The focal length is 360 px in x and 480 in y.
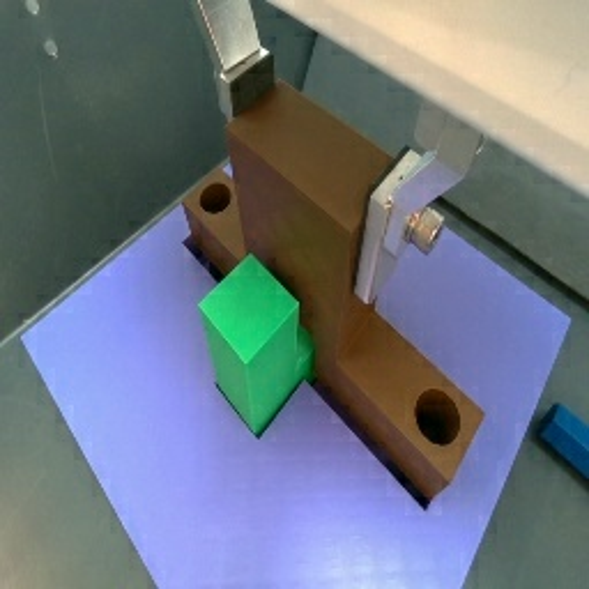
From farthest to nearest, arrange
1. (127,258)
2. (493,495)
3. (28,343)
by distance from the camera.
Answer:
(127,258), (28,343), (493,495)

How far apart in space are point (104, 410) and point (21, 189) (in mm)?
144

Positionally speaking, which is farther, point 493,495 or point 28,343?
point 28,343

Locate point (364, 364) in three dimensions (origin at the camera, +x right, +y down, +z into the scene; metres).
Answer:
(0.035, 0.024, 0.165)

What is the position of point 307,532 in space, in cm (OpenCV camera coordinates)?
(0.9, 7.9, 15.8)

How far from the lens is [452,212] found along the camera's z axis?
0.327m

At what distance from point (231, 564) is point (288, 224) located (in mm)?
111

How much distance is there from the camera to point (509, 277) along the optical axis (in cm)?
22.5

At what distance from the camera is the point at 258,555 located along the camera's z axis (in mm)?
154

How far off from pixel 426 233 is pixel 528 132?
0.045m

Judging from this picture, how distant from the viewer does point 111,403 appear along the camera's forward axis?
0.184 meters

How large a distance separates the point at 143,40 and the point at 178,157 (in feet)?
0.244

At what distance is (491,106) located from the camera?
6.6 centimetres

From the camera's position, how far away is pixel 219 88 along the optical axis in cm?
13.2

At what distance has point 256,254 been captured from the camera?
168 millimetres

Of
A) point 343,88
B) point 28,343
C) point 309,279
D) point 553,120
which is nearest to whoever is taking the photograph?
point 553,120

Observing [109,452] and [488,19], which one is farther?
[109,452]

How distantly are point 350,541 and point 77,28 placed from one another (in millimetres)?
287

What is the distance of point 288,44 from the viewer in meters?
0.366

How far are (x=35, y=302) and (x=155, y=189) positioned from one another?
11.4 centimetres

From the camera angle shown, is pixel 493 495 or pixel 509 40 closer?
pixel 509 40

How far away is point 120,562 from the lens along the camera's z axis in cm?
19.7

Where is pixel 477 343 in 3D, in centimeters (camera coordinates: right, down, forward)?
(10.8, 2.1, 20.4)
